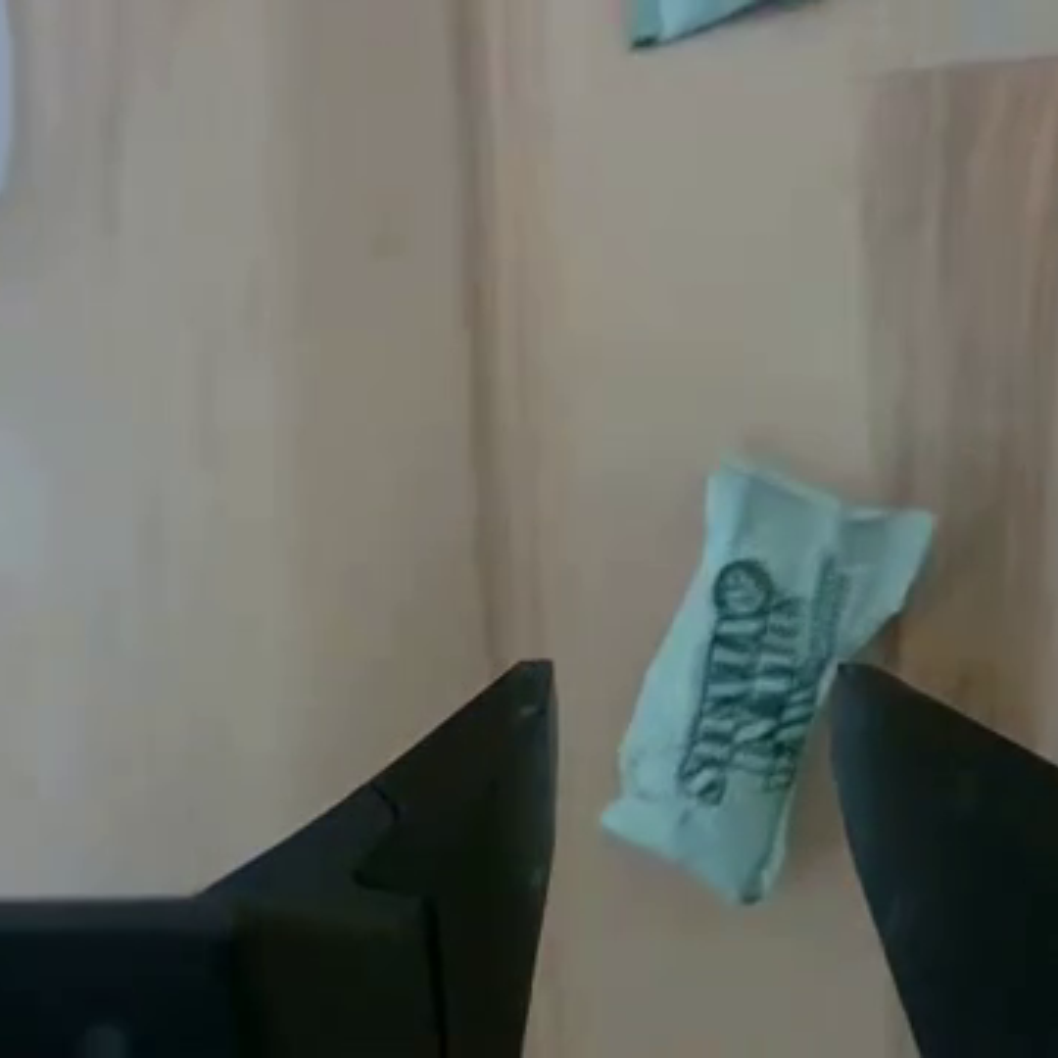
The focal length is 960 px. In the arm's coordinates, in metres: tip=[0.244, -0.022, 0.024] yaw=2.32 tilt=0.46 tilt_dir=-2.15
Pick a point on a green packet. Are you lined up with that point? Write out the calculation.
Green packet: at (809, 556)
Where the gripper would land: (703, 692)
Offset right in the image ≈ 0.014 m
Offset up in the image ≈ 0.018 m
Image right, in the arm's axes = (cos(yaw), sin(yaw)) = (cos(2.32), sin(2.32)) = (-0.681, 0.732)
Image up, in the arm's axes = (-sin(yaw), cos(yaw)) = (-0.732, -0.681)
Move = offset right × image right + offset up × image up = 0.014 × (-0.681, 0.732) + 0.018 × (-0.732, -0.681) = (-0.023, -0.002) m
Target = tip + move = (0.244, -0.022) + (-0.023, -0.002) = (0.221, -0.024) m
Distance to move = √((-0.023)² + (-0.002)²) = 0.023 m
Lined up (within 0.02 m)? 0.023 ≥ 0.02, so no
